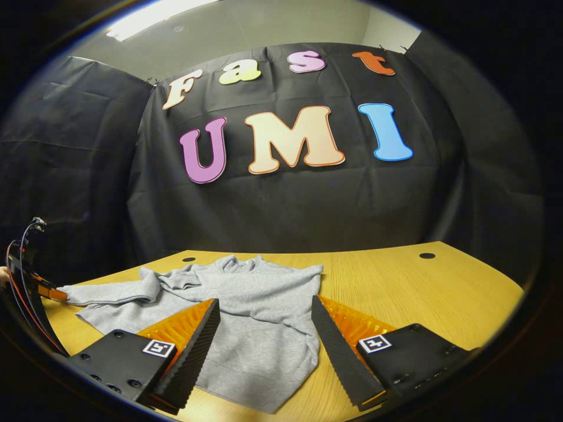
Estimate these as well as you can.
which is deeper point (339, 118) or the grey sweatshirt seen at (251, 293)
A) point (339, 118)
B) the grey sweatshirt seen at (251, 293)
A)
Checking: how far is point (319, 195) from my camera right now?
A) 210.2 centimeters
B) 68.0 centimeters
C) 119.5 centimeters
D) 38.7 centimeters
B)
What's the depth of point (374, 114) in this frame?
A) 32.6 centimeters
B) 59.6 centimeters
B)
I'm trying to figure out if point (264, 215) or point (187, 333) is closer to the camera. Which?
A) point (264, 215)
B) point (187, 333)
B)
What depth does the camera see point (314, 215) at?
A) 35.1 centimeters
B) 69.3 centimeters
B)
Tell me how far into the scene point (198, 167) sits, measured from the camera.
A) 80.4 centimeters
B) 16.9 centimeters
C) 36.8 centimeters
A)
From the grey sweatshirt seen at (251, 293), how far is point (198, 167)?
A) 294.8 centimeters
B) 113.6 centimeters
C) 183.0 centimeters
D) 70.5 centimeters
D)
